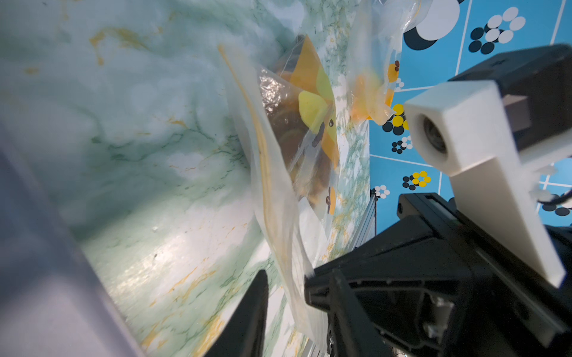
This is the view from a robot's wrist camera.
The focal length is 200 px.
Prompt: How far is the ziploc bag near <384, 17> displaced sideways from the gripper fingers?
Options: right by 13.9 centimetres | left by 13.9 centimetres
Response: right by 13.9 centimetres

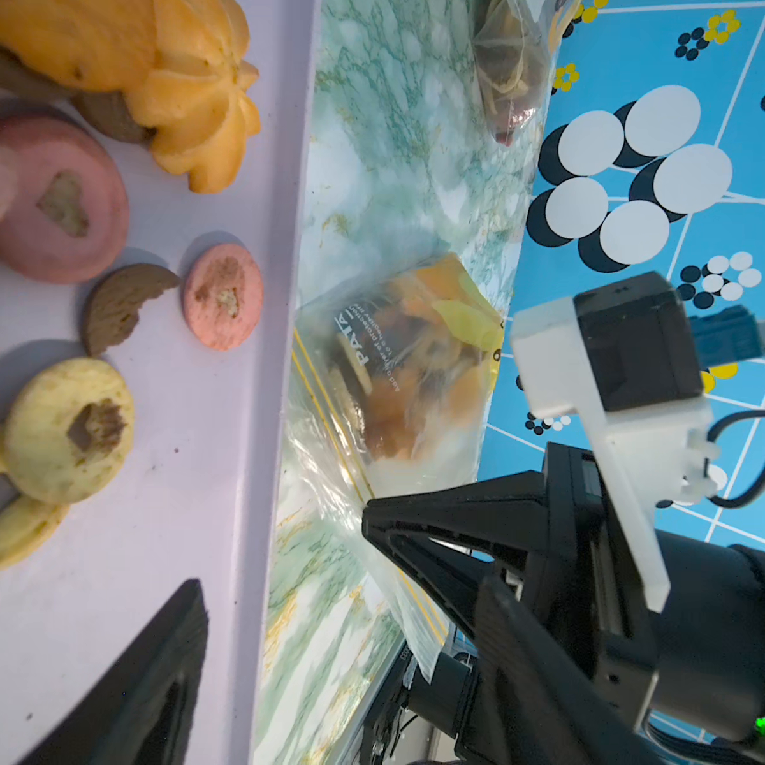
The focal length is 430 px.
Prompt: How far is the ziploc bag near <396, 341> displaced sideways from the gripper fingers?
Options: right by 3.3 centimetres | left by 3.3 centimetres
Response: right by 3.3 centimetres

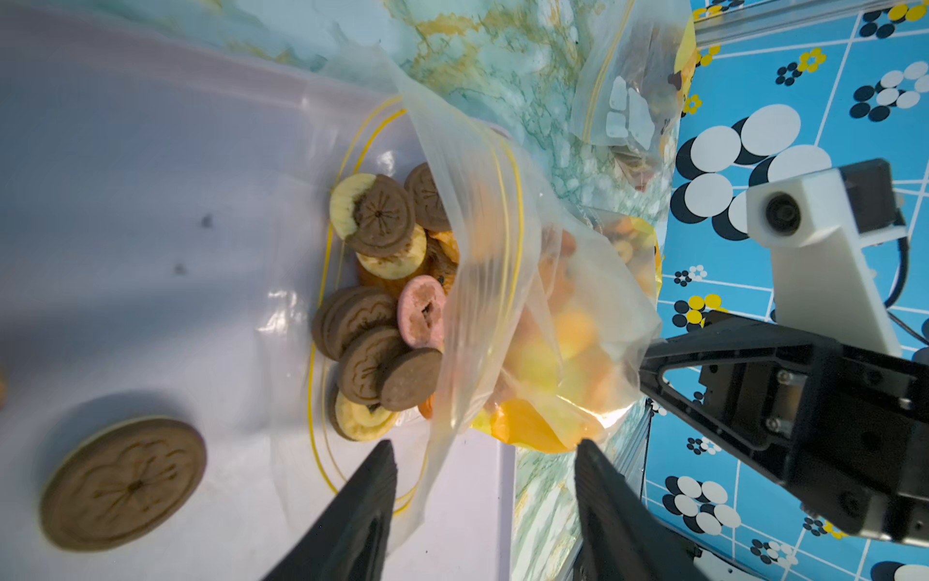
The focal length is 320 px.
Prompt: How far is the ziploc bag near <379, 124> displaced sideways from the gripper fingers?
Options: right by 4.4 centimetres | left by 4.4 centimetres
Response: left by 4.4 centimetres

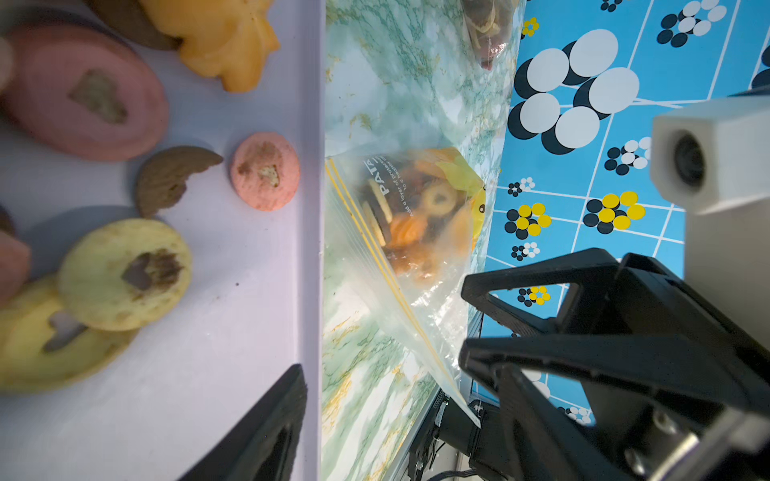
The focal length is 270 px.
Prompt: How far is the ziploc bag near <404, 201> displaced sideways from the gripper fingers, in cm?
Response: right by 0.6 centimetres

